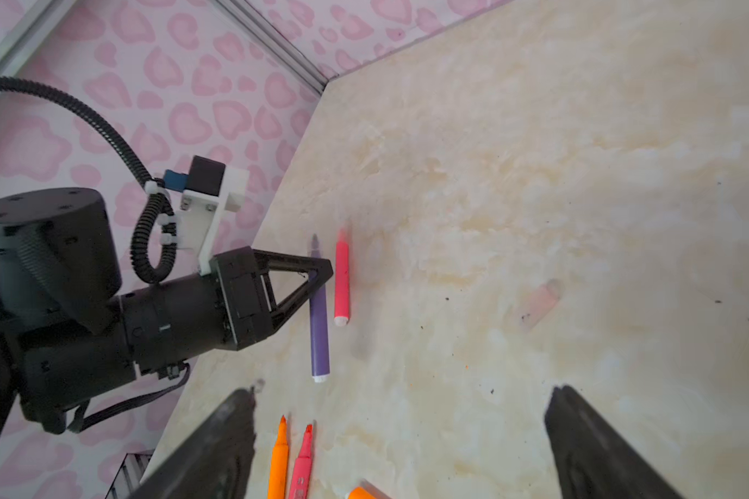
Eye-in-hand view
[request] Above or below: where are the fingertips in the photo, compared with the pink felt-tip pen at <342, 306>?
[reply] below
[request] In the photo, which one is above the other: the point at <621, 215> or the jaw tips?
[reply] the point at <621, 215>
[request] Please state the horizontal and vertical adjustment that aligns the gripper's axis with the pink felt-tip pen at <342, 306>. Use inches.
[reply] left by 2.3 in, down by 7.5 in
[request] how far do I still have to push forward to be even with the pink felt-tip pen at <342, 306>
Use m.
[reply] 0.248 m
